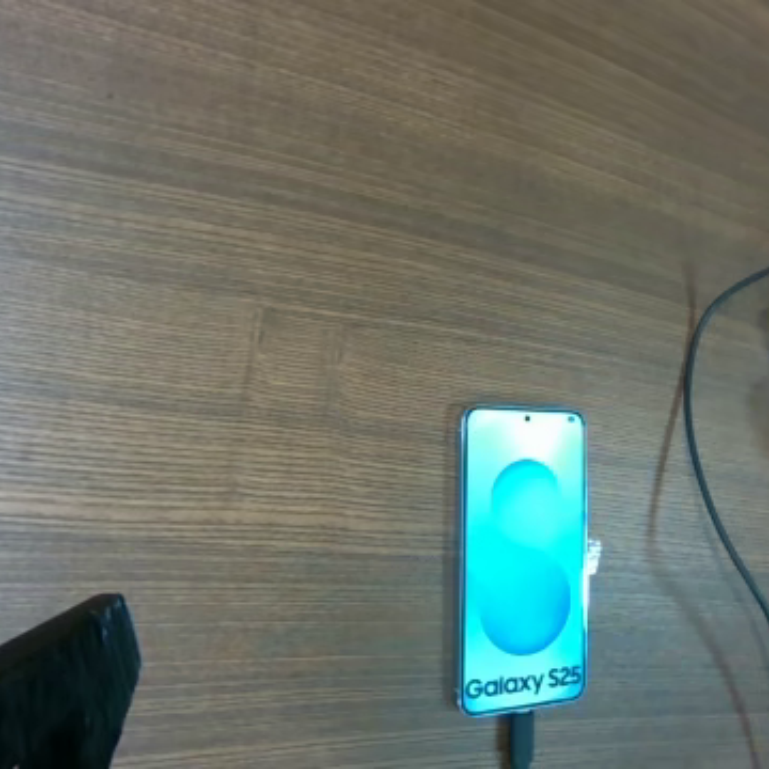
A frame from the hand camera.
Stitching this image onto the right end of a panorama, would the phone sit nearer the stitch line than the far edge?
No.
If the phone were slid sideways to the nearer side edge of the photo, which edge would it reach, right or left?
Right.
